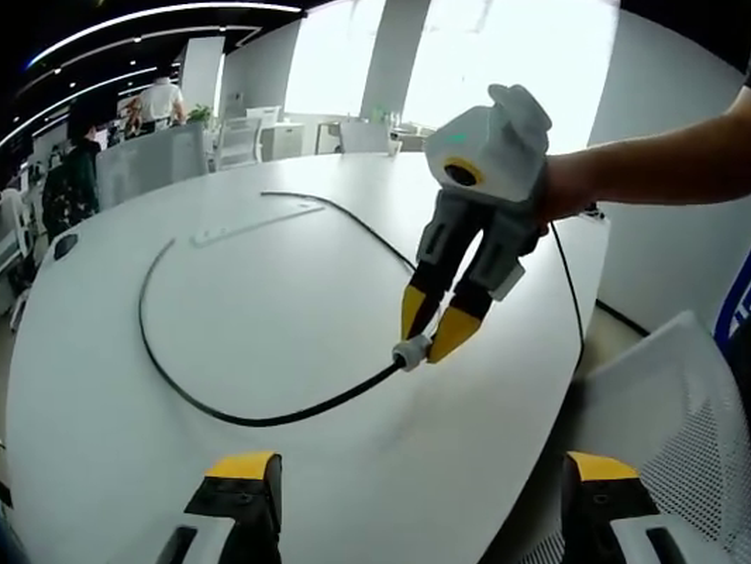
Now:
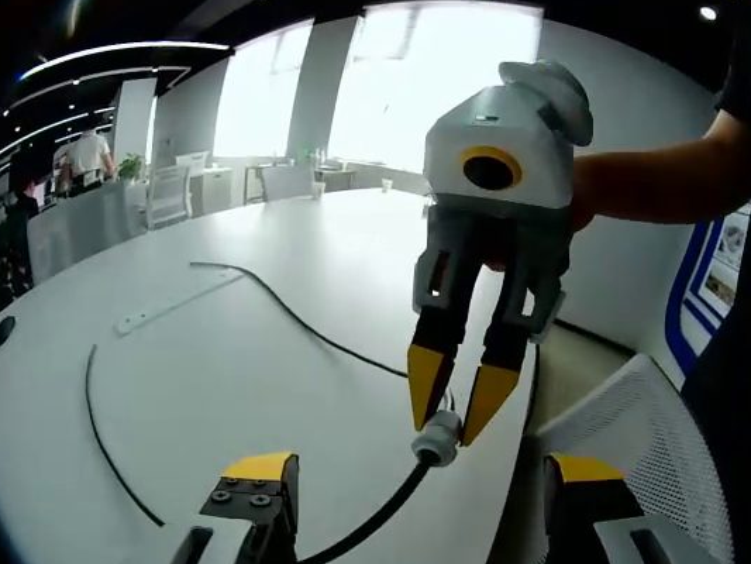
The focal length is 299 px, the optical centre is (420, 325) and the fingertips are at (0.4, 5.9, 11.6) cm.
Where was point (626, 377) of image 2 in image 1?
[672, 331]
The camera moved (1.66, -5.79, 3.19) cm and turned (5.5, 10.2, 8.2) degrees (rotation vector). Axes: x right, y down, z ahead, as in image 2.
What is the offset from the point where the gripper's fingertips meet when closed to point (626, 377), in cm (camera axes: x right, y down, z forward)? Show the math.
Match in image 1: (672, 331)
Lens distortion: too large to triangulate
Depth by eye ≈ 25.6 cm
Right of the camera ≈ 21.6 cm
Down from the camera ≈ 5.5 cm
Offset = (right, down, depth) − fingertips = (21.6, 5.5, 25.6) − (0.4, 5.9, 11.6) = (21.2, -0.4, 14.0) cm
Between the fingers? no
